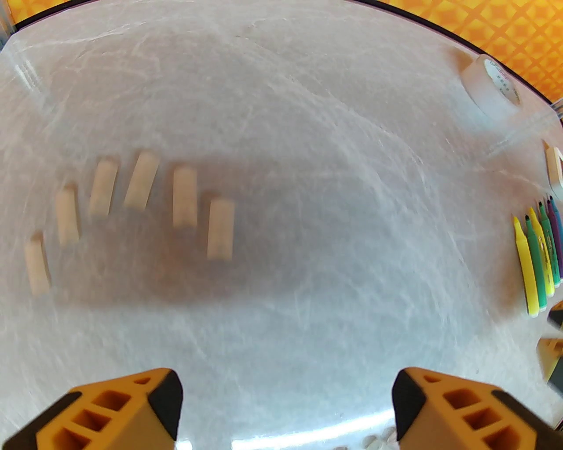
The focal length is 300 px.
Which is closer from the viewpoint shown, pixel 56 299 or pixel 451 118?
pixel 56 299

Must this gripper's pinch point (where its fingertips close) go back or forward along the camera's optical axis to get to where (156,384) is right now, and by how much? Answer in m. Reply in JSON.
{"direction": "back", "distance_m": 0.019}

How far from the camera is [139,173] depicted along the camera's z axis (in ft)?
0.591

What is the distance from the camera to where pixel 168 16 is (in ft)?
0.700

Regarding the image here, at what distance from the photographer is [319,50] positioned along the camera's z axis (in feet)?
0.777

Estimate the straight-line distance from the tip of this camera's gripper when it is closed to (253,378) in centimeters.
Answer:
9.5

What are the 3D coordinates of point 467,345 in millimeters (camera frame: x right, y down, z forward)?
(171, 100, 213)

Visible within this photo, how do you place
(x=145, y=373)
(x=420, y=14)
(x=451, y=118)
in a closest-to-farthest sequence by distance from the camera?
(x=145, y=373), (x=451, y=118), (x=420, y=14)

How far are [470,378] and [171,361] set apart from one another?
259 millimetres

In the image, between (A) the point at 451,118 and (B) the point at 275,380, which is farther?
(A) the point at 451,118

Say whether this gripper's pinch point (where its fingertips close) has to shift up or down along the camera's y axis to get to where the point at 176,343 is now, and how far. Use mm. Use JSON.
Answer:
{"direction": "down", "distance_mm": 21}

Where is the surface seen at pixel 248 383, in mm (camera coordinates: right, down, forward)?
(-20, 94, 172)

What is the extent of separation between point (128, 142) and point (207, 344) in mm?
150

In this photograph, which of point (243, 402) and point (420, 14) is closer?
point (243, 402)

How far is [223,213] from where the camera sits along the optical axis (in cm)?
19.0

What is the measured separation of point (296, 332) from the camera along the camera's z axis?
0.185m

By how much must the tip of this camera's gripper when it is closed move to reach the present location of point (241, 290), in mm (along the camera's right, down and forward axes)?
(-19, -12, 91)

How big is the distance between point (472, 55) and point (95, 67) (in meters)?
0.511

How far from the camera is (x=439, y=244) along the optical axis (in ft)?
0.730

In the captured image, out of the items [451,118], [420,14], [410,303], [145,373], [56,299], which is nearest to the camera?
[145,373]

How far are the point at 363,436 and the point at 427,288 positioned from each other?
0.420 ft

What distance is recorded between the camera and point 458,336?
0.212m

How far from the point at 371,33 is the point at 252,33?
14.1 cm

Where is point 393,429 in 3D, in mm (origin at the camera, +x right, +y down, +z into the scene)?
(92, 156, 185)

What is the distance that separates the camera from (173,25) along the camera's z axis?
212 mm

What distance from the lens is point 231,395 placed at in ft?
0.552

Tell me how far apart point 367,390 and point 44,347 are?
0.779ft
